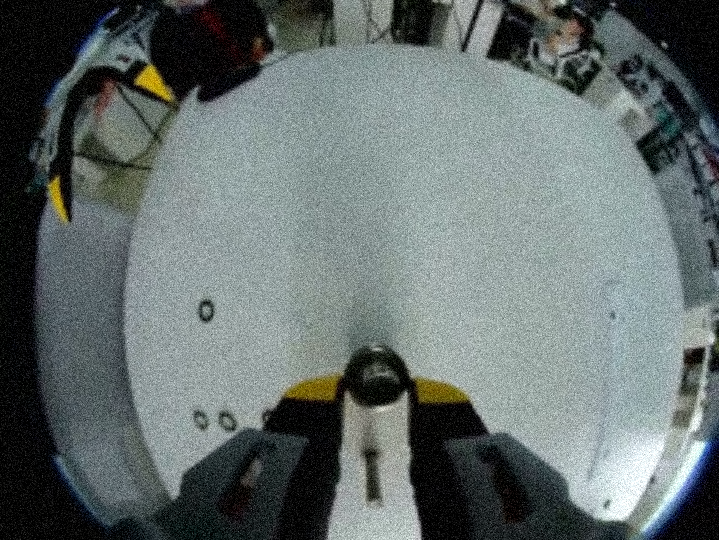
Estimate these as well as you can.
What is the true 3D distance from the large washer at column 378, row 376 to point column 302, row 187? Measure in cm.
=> 16.3 cm
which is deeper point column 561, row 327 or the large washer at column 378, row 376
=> Point column 561, row 327
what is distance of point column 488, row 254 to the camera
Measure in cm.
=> 17.9 cm
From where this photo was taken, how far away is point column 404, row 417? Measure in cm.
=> 15.2 cm
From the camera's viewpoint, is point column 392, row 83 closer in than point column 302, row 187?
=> No
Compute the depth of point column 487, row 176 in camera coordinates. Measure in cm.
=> 19.7 cm
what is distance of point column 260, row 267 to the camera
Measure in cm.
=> 17.6 cm
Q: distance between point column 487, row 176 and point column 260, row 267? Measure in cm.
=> 22.1 cm
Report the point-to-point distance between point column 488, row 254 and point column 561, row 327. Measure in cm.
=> 10.6 cm
